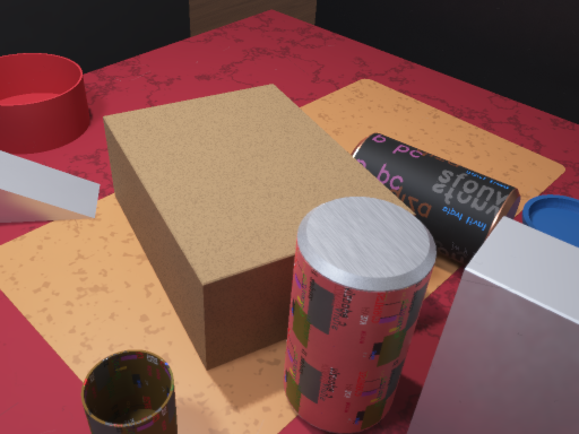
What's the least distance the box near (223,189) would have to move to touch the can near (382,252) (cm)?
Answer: 1.2
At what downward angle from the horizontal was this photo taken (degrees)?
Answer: 39
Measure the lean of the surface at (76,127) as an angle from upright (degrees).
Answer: 1
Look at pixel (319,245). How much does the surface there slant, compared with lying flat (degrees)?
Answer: 1
